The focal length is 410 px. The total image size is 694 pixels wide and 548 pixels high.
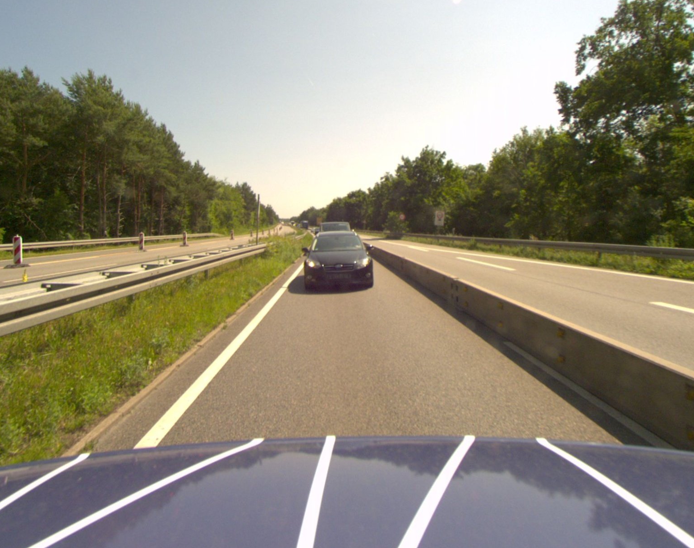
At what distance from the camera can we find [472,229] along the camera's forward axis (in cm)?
5412

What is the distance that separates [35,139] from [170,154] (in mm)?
22866

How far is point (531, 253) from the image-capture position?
19015mm

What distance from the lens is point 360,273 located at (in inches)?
426

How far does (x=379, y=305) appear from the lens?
903 centimetres

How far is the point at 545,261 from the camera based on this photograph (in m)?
17.7

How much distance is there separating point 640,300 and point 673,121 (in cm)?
3083

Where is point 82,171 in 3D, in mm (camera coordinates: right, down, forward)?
(-22882, -8868, 33925)

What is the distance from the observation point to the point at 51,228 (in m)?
31.2

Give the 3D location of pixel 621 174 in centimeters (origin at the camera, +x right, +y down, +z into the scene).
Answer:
(2191, -807, 3304)

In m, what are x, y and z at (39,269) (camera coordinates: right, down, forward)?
(-11.92, -0.20, 15.54)

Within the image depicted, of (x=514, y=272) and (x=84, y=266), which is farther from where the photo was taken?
(x=84, y=266)

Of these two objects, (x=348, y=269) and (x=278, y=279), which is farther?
(x=278, y=279)

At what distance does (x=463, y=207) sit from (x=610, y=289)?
44.3m

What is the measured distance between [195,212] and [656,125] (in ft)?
196

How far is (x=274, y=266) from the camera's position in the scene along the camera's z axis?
50.2 feet

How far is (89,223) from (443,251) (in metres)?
33.9

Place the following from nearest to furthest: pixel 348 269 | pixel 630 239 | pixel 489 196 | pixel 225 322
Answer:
1. pixel 225 322
2. pixel 348 269
3. pixel 630 239
4. pixel 489 196

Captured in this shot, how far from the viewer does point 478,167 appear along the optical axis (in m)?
71.1

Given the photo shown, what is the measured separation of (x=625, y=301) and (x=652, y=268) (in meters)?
5.02

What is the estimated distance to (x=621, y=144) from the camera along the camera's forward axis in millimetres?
31683

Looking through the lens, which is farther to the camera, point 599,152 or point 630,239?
point 599,152

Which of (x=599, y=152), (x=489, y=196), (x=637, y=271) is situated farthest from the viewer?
(x=489, y=196)
